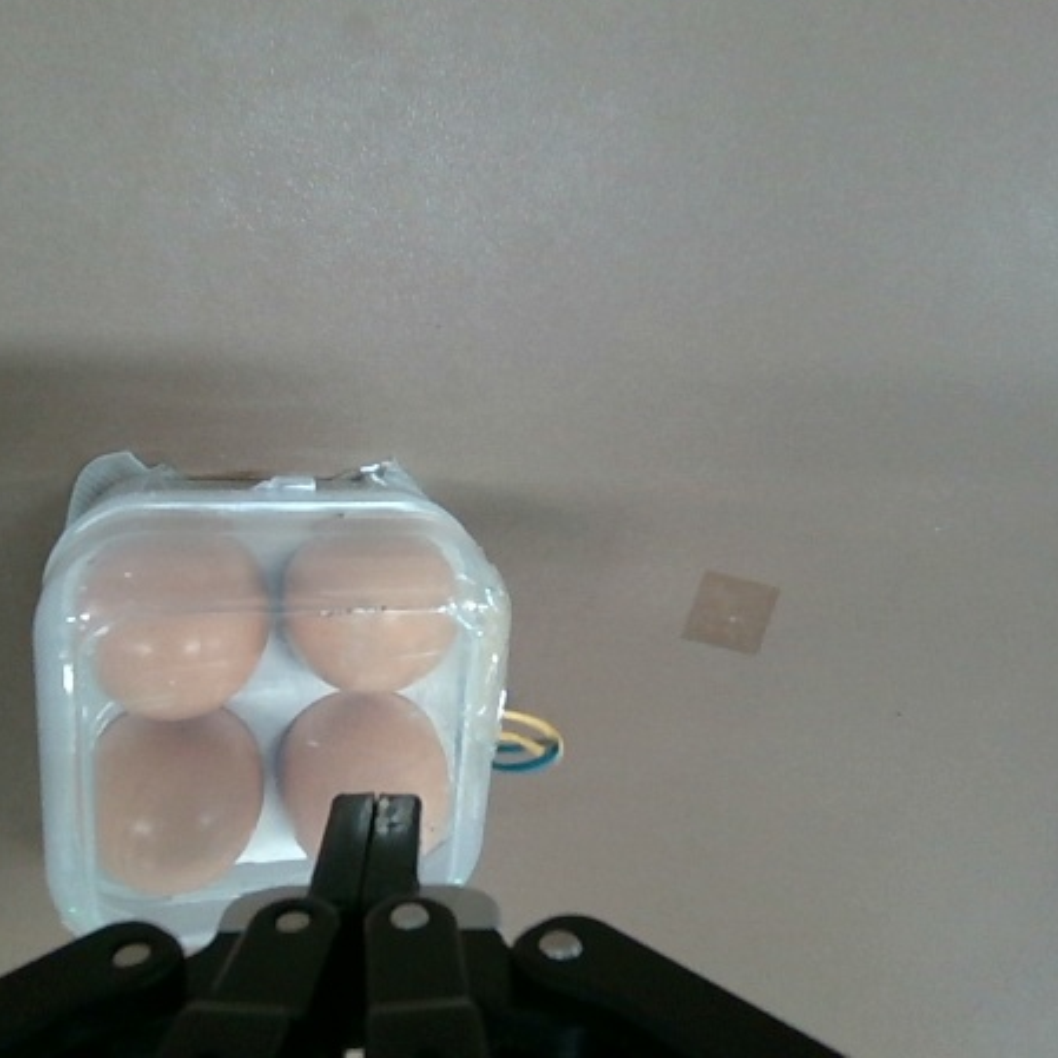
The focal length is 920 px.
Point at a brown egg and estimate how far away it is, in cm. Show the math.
Location: (177, 785)
Endpoints: (176, 724), (183, 891)
Size in the image = √((183 - 176)² + (891 - 724)²) = 167 px
Actual size ≈ 3.9 cm
Depth = focal length · actual size / size in the image = 920 · 3.9 / 167 = 21.5 cm
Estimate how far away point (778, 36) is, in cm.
25.3
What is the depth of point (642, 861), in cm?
31.1
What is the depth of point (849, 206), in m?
0.271
